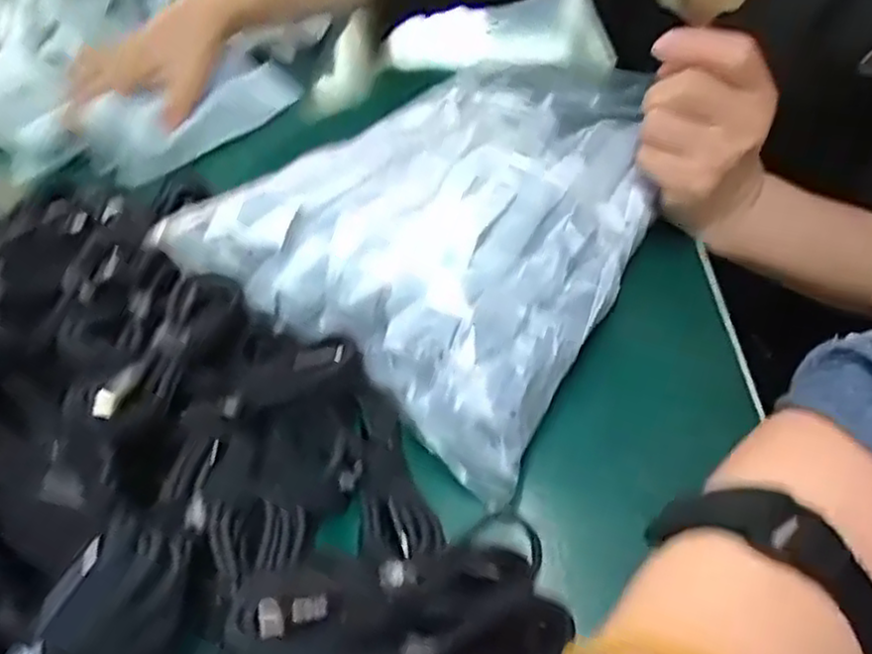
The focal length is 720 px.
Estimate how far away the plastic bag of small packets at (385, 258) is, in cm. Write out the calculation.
Edges: (154, 225), (505, 501)
Real size ≈ 24.8 cm
Size in the image = √((505 − 154)² + (501 − 225)²) = 447 px
Depth = focal length × real size ÷ size in the image = 720 × 24.8 ÷ 447 = 39.9 cm
